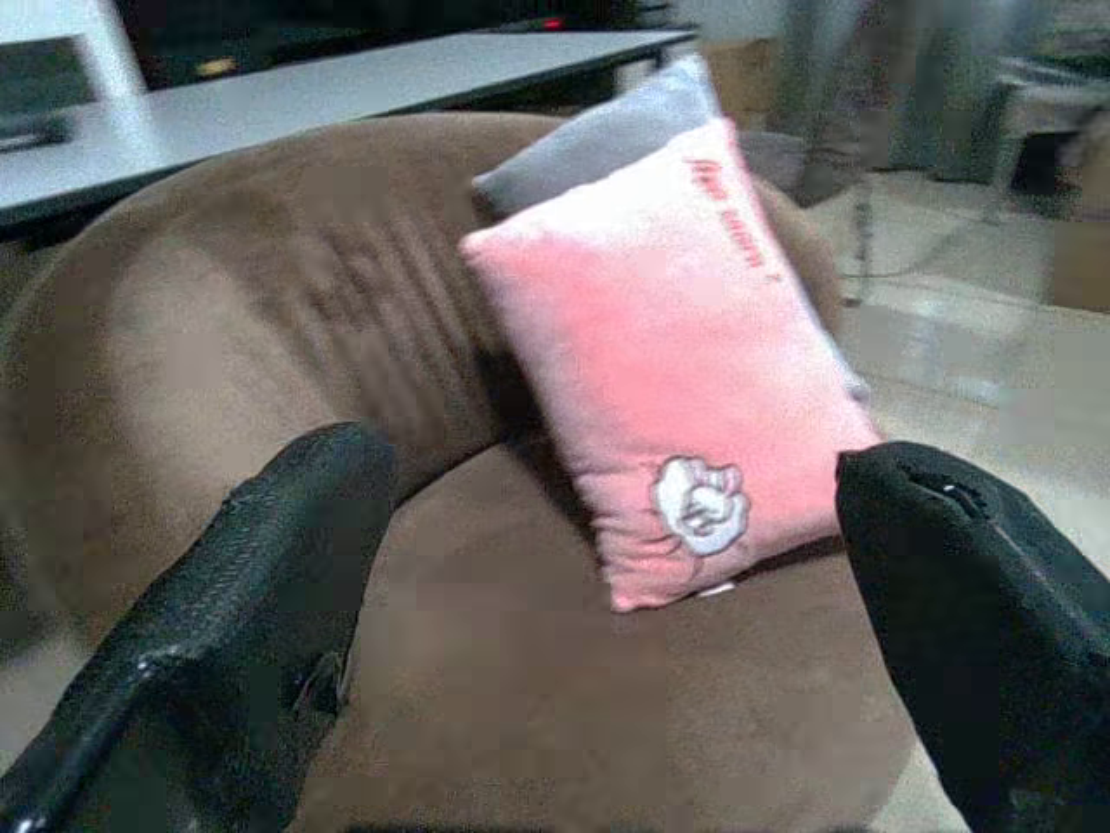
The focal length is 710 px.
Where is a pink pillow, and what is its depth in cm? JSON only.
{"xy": [677, 367], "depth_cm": 58.9}
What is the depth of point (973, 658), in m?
0.072
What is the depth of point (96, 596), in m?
0.431
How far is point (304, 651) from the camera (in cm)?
7.2
